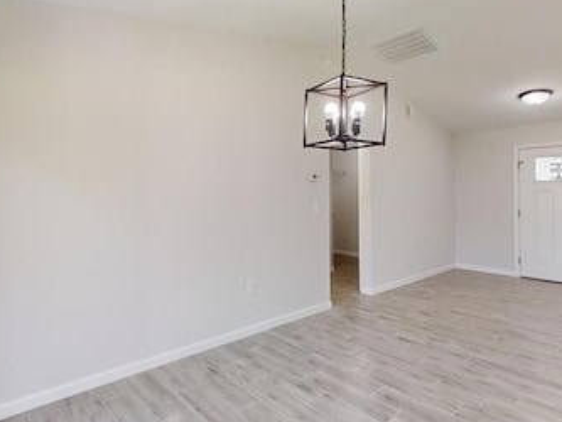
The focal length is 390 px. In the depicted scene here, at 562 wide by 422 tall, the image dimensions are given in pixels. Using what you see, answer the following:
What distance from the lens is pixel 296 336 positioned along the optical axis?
358 cm

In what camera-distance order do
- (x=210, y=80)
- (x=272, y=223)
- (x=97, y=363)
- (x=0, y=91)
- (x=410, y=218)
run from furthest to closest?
(x=410, y=218), (x=272, y=223), (x=210, y=80), (x=97, y=363), (x=0, y=91)

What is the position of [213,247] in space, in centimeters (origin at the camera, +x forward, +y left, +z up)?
(319, 59, -29)

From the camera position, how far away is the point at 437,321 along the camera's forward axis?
13.8 feet

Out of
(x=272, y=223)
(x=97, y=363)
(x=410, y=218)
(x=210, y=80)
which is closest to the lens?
(x=97, y=363)

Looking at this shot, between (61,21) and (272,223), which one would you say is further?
(272,223)

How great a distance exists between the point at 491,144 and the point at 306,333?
4575 millimetres

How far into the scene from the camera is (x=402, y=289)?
537 cm

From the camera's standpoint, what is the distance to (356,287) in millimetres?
5421

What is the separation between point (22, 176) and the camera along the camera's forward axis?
2109mm

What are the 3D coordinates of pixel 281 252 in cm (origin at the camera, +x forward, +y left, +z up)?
(379, 5, -38)

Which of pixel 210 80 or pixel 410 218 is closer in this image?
pixel 210 80

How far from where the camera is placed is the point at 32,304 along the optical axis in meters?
2.21

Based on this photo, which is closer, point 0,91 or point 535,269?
point 0,91

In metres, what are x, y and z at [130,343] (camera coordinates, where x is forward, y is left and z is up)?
(2.69, 1.10, -0.94)

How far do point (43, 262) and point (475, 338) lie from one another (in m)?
3.57

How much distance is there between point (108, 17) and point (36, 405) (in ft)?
8.39

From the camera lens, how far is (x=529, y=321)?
432 centimetres

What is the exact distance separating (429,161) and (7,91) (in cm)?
553

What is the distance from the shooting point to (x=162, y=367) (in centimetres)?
284

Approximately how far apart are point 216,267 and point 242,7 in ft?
6.68

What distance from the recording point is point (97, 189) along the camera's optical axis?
2442 millimetres

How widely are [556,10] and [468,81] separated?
141 centimetres
